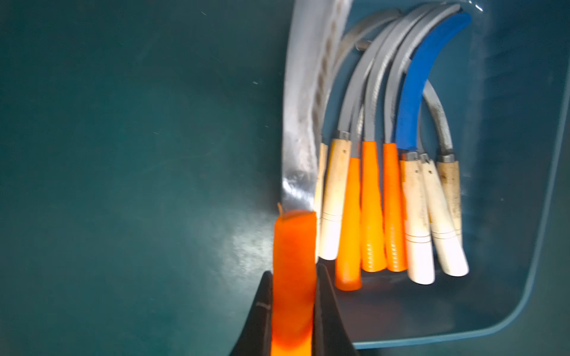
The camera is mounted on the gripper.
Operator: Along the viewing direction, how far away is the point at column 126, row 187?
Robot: About 0.217 m
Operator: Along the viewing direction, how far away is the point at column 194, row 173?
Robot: About 0.221 m
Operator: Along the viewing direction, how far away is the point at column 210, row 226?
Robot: About 0.231 m
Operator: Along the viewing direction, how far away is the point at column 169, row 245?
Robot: About 0.230 m
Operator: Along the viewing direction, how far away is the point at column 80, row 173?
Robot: About 0.211 m
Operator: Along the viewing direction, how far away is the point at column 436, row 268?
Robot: About 0.254 m
